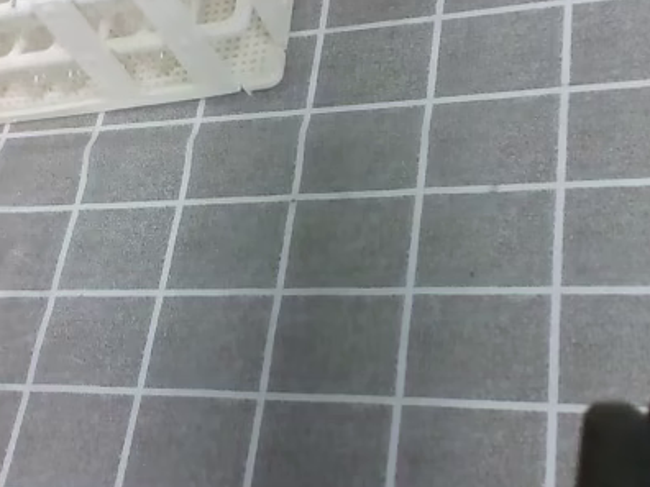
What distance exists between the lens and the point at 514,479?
299 mm

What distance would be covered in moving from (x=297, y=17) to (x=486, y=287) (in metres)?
0.148

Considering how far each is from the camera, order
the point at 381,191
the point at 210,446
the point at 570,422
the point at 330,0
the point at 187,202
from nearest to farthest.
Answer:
the point at 570,422
the point at 210,446
the point at 381,191
the point at 187,202
the point at 330,0

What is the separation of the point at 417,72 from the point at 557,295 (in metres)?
0.106

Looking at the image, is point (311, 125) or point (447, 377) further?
point (311, 125)

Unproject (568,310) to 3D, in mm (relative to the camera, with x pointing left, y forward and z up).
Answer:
(-76, 318, -21)

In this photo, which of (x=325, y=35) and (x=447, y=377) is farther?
(x=325, y=35)

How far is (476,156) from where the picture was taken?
0.354m

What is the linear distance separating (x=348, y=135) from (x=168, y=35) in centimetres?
7.6

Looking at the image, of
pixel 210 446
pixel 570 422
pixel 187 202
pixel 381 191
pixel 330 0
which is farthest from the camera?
pixel 330 0

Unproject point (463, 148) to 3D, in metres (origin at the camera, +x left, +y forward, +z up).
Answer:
(-0.049, 0.357, 0.034)

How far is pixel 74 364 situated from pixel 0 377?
3.1cm

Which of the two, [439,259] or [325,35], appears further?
[325,35]

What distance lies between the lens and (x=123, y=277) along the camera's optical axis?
376mm

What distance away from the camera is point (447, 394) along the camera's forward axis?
31.7cm

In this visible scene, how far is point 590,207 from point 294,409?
0.117m

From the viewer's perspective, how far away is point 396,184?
1.177ft

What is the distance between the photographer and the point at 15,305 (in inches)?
15.17

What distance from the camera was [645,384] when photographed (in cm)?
30.0

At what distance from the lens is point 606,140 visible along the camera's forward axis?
342 millimetres

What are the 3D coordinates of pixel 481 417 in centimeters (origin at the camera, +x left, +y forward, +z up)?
(-4.8, 31.0, -5.4)

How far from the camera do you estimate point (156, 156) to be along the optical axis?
1.309 ft

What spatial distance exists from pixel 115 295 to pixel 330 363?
0.092 m
